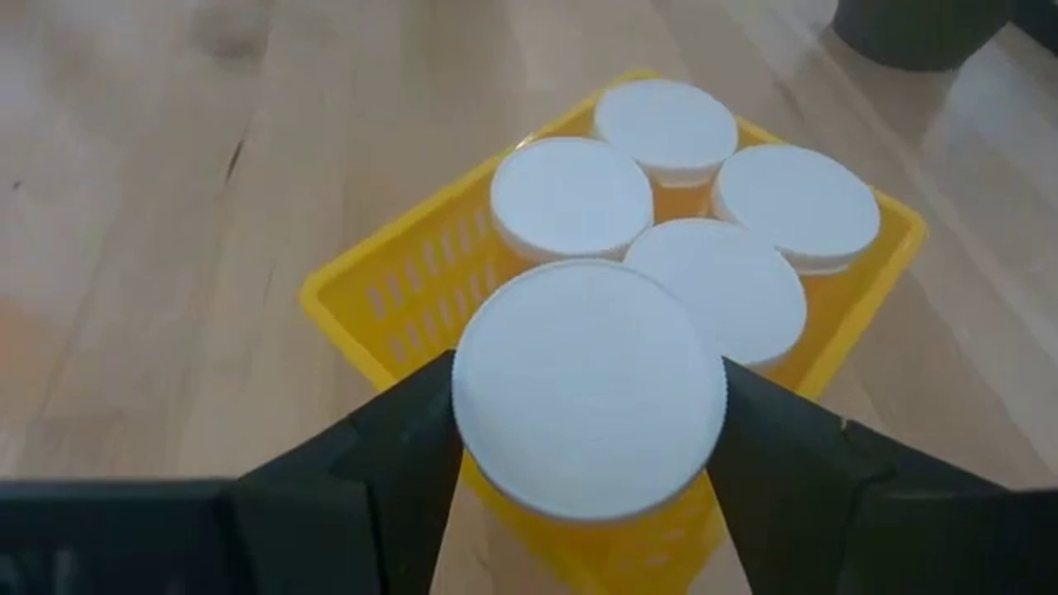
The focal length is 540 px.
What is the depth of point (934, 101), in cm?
30.3
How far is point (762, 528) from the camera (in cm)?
7.9
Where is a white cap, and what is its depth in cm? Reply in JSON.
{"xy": [589, 380], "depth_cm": 9.3}
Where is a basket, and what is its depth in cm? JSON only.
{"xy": [390, 299], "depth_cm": 16.1}
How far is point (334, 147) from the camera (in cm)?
25.8
